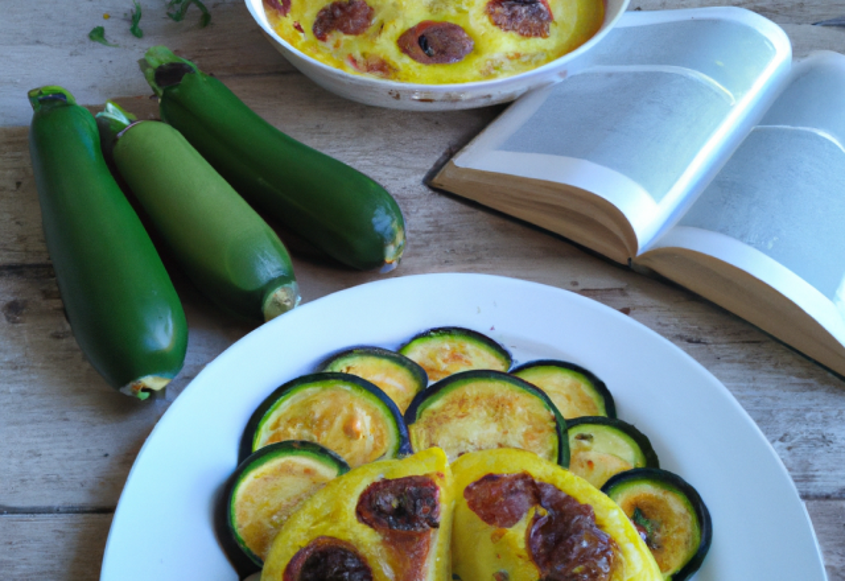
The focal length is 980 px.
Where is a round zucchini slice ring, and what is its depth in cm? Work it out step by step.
Location: (330, 419)
Edge pixels: (252, 413), (404, 424)
Size in the image = √((404 − 252)² + (424 − 413)²) = 152 px
Actual size ≈ 6.0 cm
Distance from the camera = focal length × actual size / size in the image = 980 × 6.0 / 152 = 38.7 cm
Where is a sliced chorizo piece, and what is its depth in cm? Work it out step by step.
Location: (400, 505)
Edge pixels: (357, 507), (439, 502)
Size in the image = √((439 − 357)² + (507 − 502)²) = 82 px
Actual size ≈ 2.8 cm
Distance from the camera = focal length × actual size / size in the image = 980 × 2.8 / 82 = 33.5 cm
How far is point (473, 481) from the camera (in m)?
0.344
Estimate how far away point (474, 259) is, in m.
0.477
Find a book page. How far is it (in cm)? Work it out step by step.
Location: (643, 111)
Edge pixels: (461, 167), (786, 40)
Size in the image = √((786 − 461)² + (167 − 40)²) = 349 px
Actual size ≈ 17.4 cm
Distance from the camera = focal length × actual size / size in the image = 980 × 17.4 / 349 = 48.9 cm
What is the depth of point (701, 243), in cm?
44.4
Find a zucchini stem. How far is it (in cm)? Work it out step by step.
Location: (168, 68)
Edge pixels: (139, 65), (198, 70)
Size in the image = √((198 − 139)² + (70 − 65)²) = 59 px
Actual size ≈ 3.0 cm
Distance from the camera = focal length × actual size / size in the image = 980 × 3.0 / 59 = 49.8 cm
